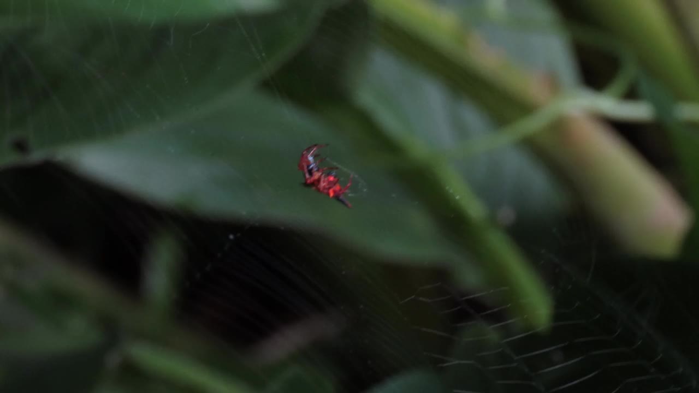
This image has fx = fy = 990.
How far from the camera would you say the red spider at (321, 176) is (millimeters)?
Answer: 117 mm
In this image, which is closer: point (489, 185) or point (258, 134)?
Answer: Point (258, 134)
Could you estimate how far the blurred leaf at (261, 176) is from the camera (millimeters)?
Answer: 149 mm
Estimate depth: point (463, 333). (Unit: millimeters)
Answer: 107 mm
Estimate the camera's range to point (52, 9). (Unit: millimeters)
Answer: 121 mm
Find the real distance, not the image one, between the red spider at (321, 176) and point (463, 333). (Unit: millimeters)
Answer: 25 mm
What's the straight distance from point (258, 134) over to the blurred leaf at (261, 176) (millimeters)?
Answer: 12 mm
